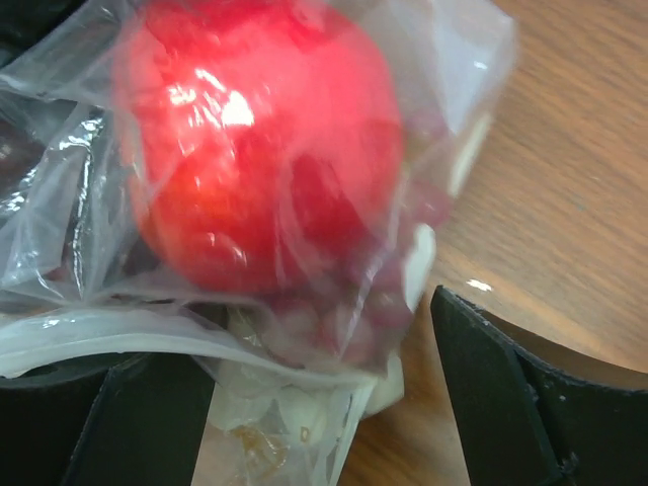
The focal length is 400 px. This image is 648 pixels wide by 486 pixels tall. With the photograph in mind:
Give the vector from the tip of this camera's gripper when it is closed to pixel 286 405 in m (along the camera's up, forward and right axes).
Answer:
(-0.043, 0.006, -0.017)

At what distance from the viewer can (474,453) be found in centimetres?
10.6

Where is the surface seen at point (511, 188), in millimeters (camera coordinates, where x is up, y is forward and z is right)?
(26, 167, 76)

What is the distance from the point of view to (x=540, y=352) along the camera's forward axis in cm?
8.6

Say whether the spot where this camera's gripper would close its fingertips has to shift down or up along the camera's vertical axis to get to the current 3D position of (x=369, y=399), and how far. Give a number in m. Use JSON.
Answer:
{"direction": "down", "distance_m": 0.040}

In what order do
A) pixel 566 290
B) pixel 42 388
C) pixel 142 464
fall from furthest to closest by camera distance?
pixel 566 290 → pixel 142 464 → pixel 42 388

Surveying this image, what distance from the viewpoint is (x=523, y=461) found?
0.078 metres

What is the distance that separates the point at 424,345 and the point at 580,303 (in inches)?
2.56

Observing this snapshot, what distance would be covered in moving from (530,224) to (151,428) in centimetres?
15.3

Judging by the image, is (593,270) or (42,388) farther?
(593,270)

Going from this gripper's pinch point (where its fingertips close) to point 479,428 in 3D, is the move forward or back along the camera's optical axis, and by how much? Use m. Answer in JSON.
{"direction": "back", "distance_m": 0.048}

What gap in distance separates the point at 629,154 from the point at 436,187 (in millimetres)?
83

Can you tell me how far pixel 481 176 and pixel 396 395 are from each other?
0.320ft

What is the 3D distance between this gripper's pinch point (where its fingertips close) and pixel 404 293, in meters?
0.030

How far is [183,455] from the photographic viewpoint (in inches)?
4.16

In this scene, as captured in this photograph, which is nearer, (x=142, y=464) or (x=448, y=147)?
(x=142, y=464)

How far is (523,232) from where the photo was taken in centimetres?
16.5

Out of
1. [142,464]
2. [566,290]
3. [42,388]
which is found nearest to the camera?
[42,388]

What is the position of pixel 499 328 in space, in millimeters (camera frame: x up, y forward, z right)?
(-20, 101, 43)

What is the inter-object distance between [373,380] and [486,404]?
0.062m

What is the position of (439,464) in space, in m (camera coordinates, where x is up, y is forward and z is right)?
(-0.085, 0.156, 0.043)

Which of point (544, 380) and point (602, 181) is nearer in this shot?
point (544, 380)

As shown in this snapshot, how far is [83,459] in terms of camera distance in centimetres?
6.5

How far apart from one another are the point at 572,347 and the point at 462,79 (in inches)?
4.66

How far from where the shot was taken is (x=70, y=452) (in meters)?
0.062

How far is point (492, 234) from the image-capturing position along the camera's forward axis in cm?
16.6

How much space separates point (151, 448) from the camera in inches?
3.42
